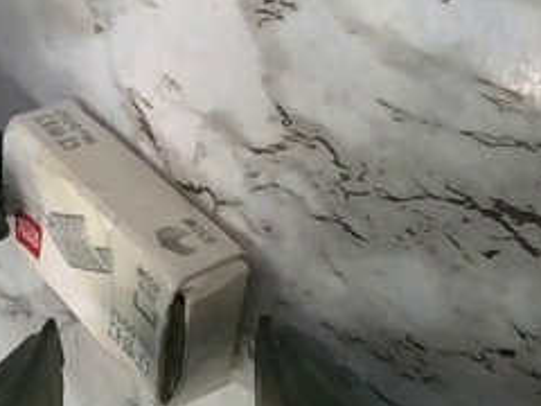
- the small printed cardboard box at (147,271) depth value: 14.3 centimetres
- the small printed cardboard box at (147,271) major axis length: 6.2 centimetres
